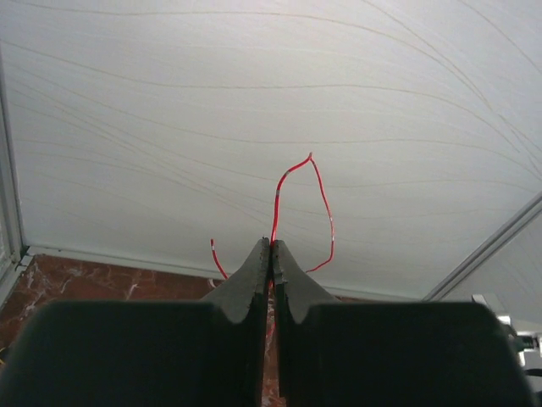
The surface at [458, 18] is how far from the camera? Maybe 547mm.
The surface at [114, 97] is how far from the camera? Maybe 566mm.
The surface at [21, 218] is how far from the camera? Maybe 720mm.
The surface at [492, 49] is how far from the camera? Maybe 583mm.
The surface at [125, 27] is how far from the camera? Maybe 500mm.
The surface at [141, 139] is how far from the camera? Maybe 621mm.
